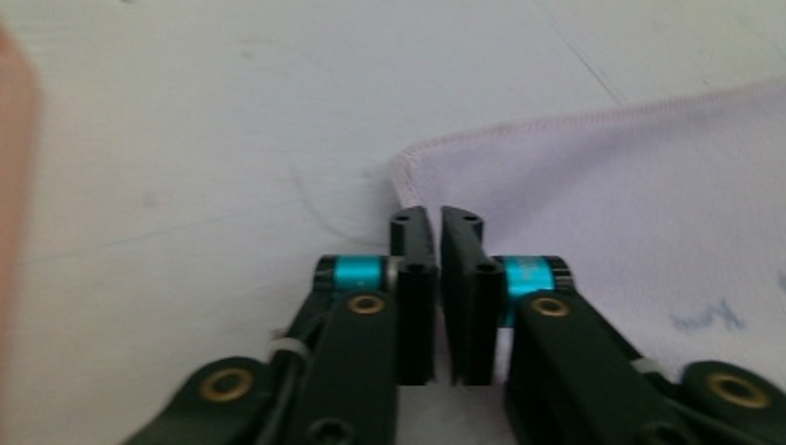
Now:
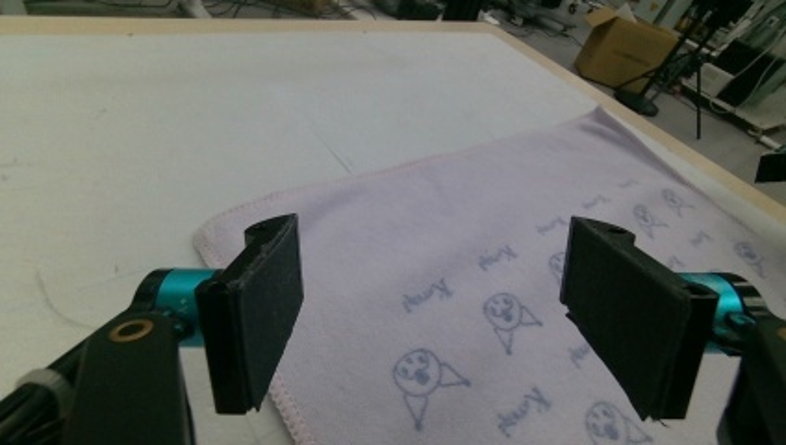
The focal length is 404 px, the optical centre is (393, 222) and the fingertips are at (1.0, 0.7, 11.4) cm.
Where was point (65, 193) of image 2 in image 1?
[304, 79]
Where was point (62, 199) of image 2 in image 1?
[301, 85]
